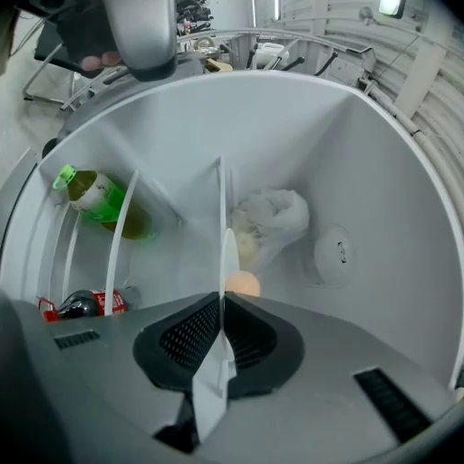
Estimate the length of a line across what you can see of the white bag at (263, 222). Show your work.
Real span: about 17.0 cm
Endpoints: (244, 199), (284, 248)
Apparent span = sqrt((284 - 244)^2 + (248 - 199)^2) = 63 px
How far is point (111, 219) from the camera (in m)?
0.289
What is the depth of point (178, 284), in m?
0.456
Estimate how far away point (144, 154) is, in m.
0.238
